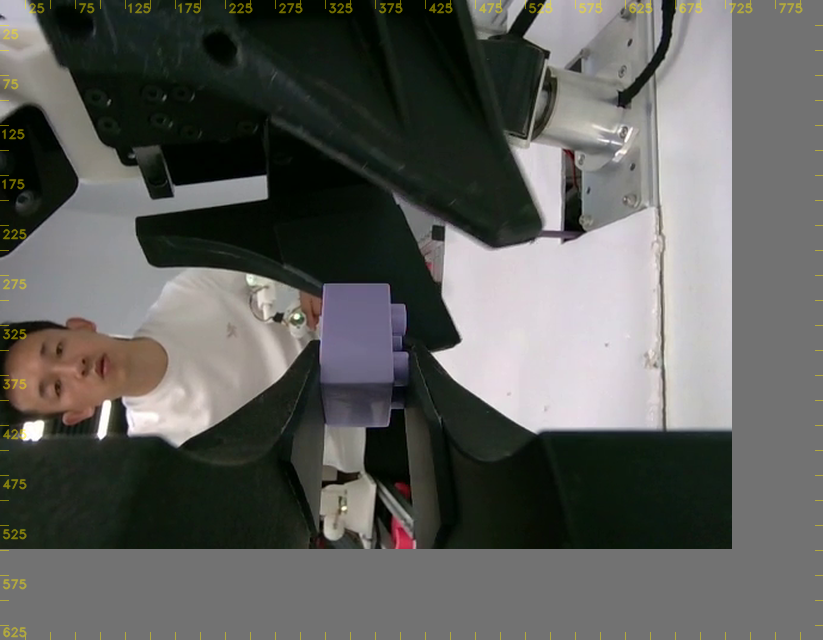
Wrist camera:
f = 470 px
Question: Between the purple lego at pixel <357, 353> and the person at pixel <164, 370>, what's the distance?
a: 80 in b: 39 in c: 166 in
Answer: b

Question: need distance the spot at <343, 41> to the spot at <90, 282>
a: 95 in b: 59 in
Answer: a

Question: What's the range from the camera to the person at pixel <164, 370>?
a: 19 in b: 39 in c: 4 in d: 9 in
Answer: b

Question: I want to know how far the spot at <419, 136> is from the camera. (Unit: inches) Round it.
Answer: 4 in.

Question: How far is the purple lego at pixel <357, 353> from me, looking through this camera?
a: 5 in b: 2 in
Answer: a

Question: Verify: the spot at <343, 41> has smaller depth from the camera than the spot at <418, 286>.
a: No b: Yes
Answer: b

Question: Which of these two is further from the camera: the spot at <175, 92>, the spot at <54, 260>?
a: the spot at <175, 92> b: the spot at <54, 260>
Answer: b

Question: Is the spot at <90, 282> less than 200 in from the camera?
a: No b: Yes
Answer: b

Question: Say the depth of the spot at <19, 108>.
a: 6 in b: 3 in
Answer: a

